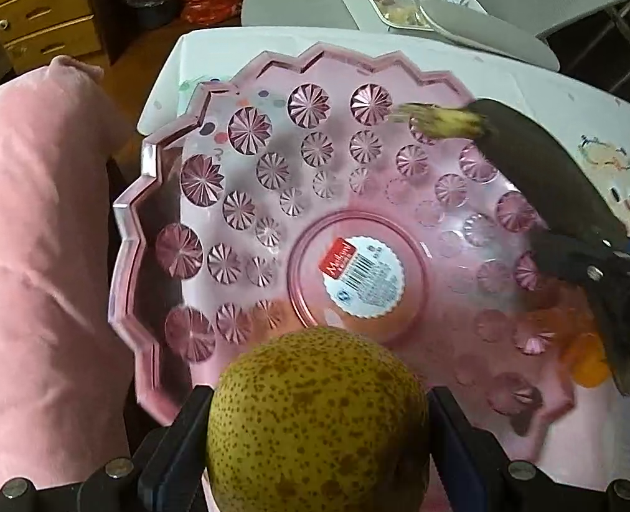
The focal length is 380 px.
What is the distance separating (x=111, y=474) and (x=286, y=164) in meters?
0.208

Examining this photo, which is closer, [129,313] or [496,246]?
[129,313]

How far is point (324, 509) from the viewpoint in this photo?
0.227 feet

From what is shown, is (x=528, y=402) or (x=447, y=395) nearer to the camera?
(x=447, y=395)

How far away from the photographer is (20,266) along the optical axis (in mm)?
329

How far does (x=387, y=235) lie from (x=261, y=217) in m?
0.086

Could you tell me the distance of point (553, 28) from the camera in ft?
1.420

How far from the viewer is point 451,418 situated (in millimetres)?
85

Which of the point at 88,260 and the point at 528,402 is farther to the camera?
the point at 88,260

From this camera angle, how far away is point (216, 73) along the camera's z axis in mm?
288

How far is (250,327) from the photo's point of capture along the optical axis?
21.3cm

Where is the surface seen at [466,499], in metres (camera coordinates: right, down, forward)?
(0.033, 0.051, 0.065)

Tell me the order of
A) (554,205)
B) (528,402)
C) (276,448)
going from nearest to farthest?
(276,448)
(554,205)
(528,402)

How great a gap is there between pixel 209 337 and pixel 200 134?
0.110 m

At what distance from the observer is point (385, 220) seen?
0.861ft

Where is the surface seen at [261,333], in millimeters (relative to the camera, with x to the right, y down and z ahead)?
(-31, 45, 218)

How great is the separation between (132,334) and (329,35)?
31.6 centimetres

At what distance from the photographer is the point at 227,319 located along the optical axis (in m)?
0.200

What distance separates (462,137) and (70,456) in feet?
1.430

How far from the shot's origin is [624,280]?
98mm

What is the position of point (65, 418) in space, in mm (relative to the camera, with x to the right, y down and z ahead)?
(-268, 164, 318)

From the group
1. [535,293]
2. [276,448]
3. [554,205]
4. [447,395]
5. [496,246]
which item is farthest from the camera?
[496,246]

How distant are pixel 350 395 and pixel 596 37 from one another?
93.1 cm
